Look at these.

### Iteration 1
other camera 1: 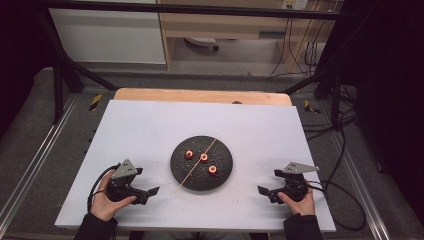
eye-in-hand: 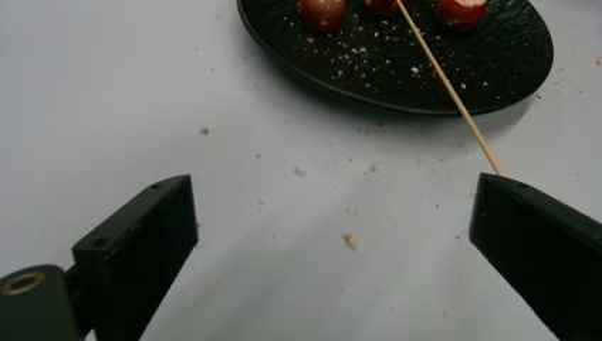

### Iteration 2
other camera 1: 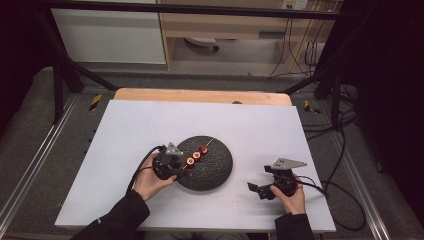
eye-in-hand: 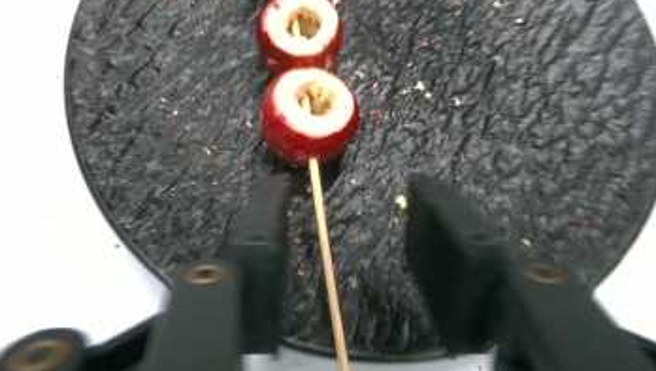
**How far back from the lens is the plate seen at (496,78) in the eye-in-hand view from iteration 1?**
The plate seen at (496,78) in the eye-in-hand view from iteration 1 lies at roughly 18.2 centimetres from the camera.

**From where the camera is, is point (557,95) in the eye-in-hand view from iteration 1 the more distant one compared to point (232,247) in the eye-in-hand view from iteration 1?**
Yes.

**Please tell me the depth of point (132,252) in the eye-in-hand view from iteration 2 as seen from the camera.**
Point (132,252) in the eye-in-hand view from iteration 2 lies at roughly 11.3 centimetres from the camera.

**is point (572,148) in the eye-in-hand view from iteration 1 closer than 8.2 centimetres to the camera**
No.

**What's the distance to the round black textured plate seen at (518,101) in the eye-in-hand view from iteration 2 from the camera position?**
The range from the camera to the round black textured plate seen at (518,101) in the eye-in-hand view from iteration 2 is 15.6 centimetres.

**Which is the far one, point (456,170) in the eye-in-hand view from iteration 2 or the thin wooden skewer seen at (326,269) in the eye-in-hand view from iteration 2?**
Checking point (456,170) in the eye-in-hand view from iteration 2 against the thin wooden skewer seen at (326,269) in the eye-in-hand view from iteration 2, the farther from the camera turns out to be point (456,170) in the eye-in-hand view from iteration 2.

